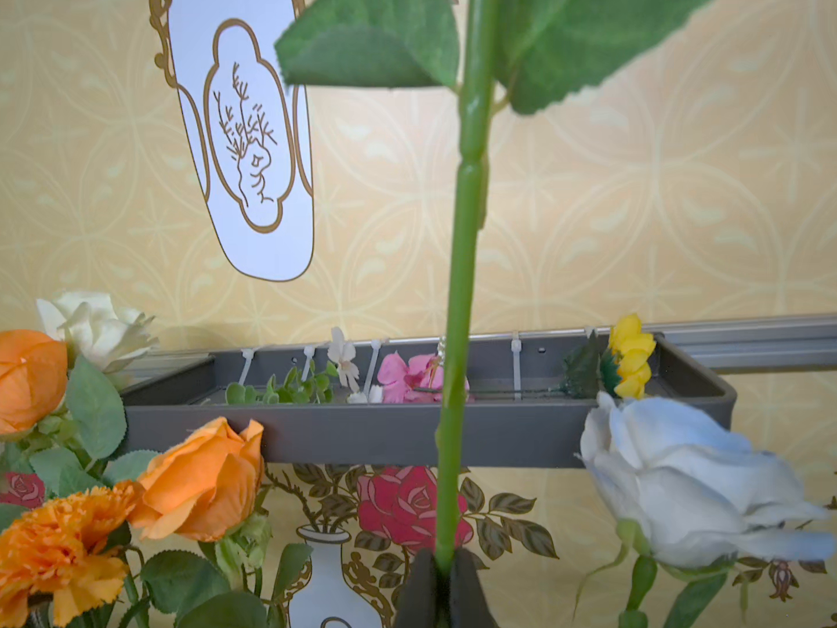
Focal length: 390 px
I'm about to grab the pale blue-white rose at (711, 496). How wide is it? 5.0 cm
How far is the pale blue-white rose at (711, 496) from where the picture was taken? 12.8 cm
